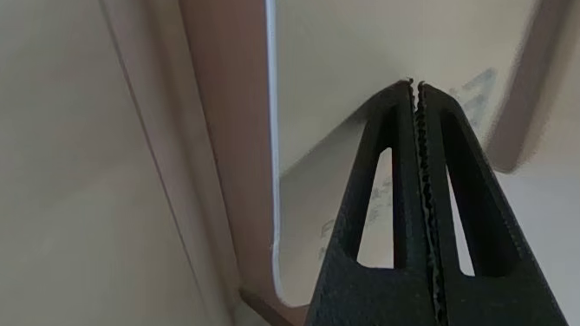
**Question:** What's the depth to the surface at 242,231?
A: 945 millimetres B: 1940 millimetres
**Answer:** A

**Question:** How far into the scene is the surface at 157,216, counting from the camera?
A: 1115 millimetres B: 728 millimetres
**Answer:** B

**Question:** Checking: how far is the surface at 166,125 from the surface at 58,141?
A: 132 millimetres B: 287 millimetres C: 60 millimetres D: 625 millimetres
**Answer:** A

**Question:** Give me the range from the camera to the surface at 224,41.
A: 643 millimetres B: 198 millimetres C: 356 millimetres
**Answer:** A

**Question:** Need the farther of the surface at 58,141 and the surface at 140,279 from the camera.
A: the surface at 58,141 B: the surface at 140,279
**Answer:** B

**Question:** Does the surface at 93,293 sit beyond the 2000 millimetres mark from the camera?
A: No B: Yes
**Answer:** A

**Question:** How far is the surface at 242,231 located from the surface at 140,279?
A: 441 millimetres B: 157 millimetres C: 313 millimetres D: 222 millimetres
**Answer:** D

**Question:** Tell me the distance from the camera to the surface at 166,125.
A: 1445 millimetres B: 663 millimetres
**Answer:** B

